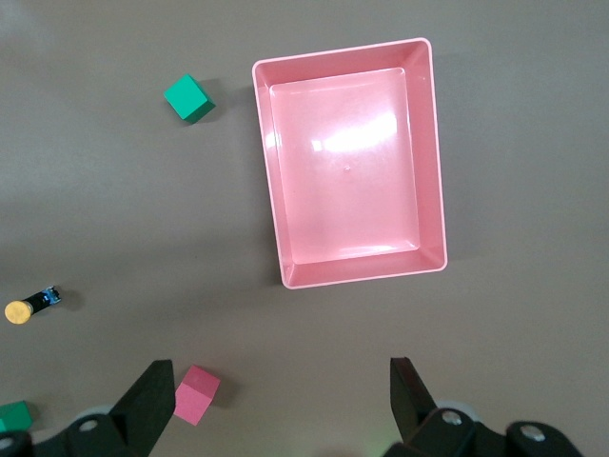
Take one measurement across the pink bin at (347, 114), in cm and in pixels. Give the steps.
Physical span ≈ 32.7 cm
Opposite edges: (340, 50), (372, 277)
Span in pixels = √((372 − 340)² + (277 − 50)²) = 229 px
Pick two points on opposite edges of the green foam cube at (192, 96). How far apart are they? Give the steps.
Physical span ≈ 5.2 cm
Opposite edges: (176, 110), (202, 88)
Span in pixels = √((202 − 176)² + (110 − 88)²) = 34 px
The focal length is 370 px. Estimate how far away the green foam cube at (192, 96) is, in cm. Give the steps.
Depth = focal length × physical span ÷ span in pixels = 370 × 5.2 ÷ 34 = 56.6 cm
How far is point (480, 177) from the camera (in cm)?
60.9
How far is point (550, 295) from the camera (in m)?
0.640
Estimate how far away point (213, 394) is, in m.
0.635
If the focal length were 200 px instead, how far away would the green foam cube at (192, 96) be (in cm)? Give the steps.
Depth = focal length × physical span ÷ span in pixels = 200 × 5.2 ÷ 34 = 30.6 cm
